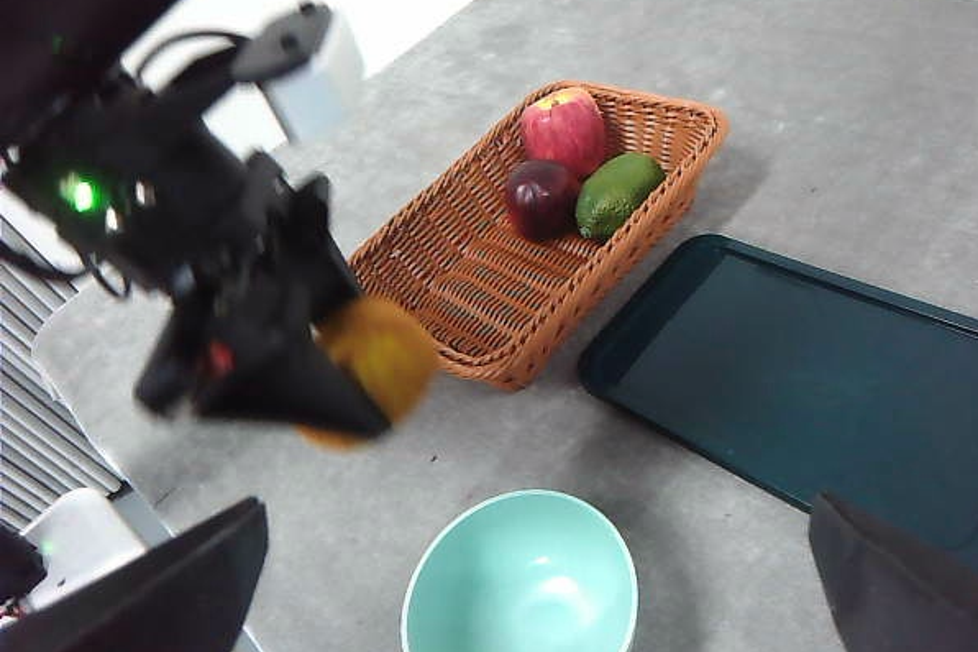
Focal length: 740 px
Compute the x-y correction (end-effector frame, no approach) needed to point the gripper at the mint-teal bowl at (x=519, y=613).
1 cm left, 22 cm down
Hey, is the green fruit within 89 cm of your fingertips right now? Answer yes or no.
Yes
How far is it, along the gripper's heading, from the fingertips to the mint-teal bowl?
About 22 cm
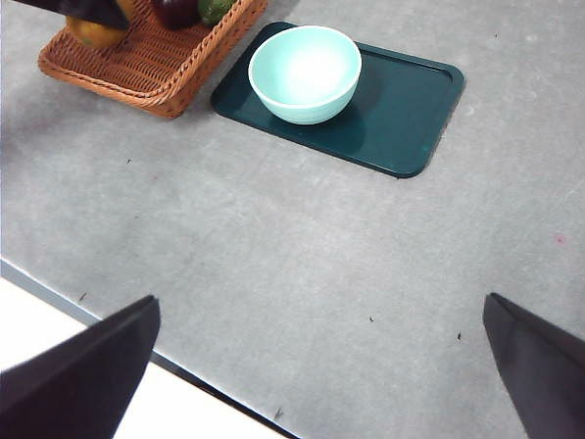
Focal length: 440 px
Compute the x-y correction (end-effector frame, no approach) needed to point the gripper at the mint-teal bowl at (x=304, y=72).
2 cm left, 3 cm up
How far is it, along the gripper's heading, from the fingertips to the mint-teal bowl?
About 43 cm
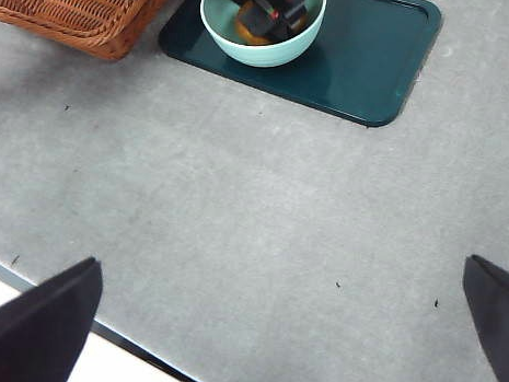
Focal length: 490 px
Compute the x-y correction (end-effector frame, no approach) needed to point the gripper at the mint-teal bowl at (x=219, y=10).
6 cm left, 3 cm up
How far is it, along the gripper's heading, from the fingertips to the mint-teal bowl?
About 40 cm
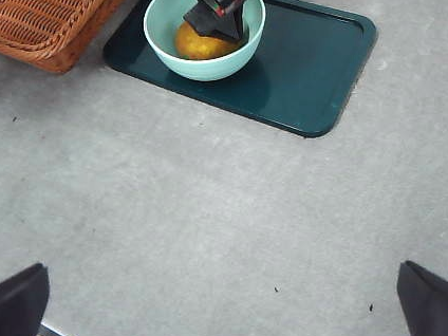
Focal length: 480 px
Compute the x-y correction (end-effector frame, no approach) needed to point the gripper at the mint-teal bowl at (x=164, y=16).
6 cm left, 4 cm up
How far is it, along the gripper's heading, from the fingertips to the mint-teal bowl?
About 40 cm
